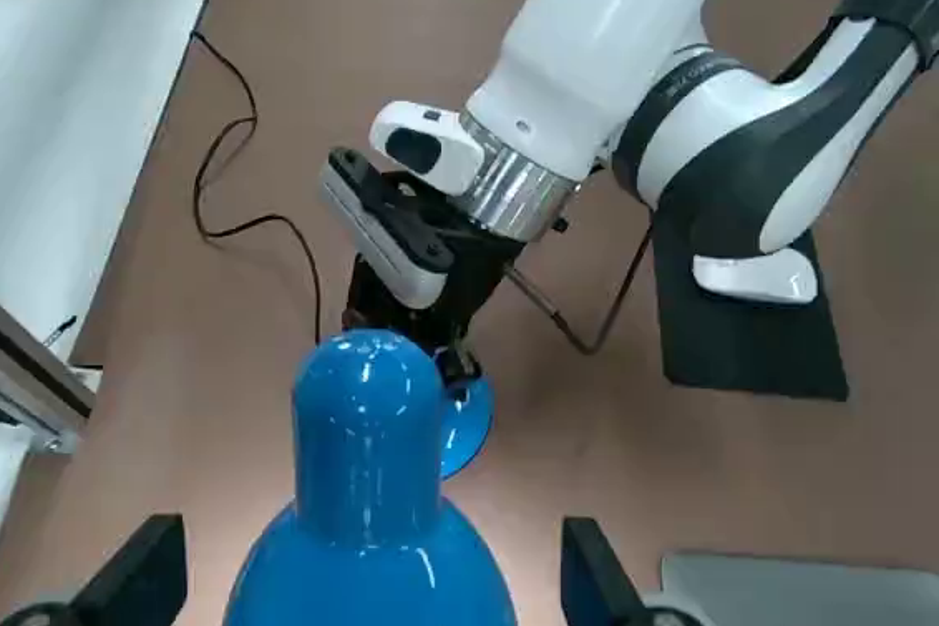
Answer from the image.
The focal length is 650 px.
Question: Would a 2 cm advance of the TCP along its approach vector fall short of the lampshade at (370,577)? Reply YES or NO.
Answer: NO.

